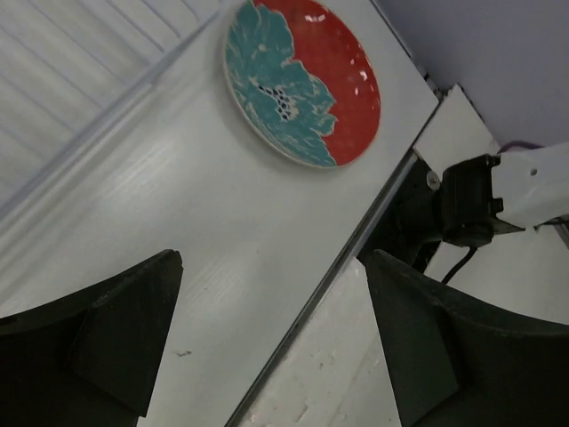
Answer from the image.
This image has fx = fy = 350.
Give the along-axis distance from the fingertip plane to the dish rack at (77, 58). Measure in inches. About 8.3 inches along the axis.
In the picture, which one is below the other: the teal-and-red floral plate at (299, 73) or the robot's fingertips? In the picture, the robot's fingertips are below the teal-and-red floral plate at (299, 73).
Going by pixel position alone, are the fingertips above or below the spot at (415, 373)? The fingertips appear above the spot at (415, 373) in the shot.
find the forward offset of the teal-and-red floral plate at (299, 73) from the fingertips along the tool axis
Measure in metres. 0.309 metres forward.
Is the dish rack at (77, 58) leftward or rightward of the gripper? Left.
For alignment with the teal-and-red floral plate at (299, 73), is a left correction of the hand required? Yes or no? no
